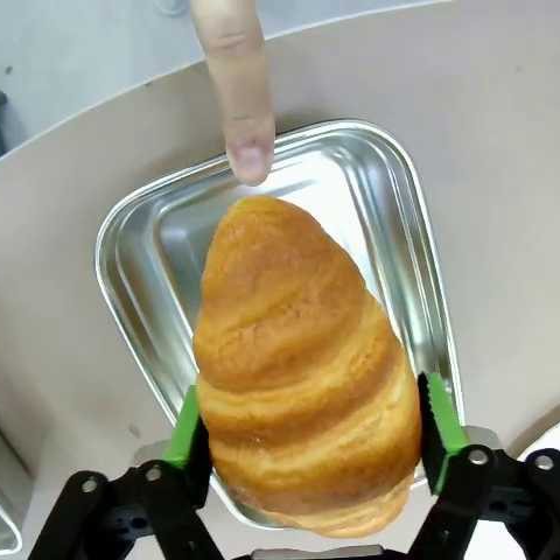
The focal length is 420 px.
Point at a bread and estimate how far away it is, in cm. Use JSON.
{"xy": [300, 373], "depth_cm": 10.2}
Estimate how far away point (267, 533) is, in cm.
27.8
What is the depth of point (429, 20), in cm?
18.1
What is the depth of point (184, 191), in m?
0.19
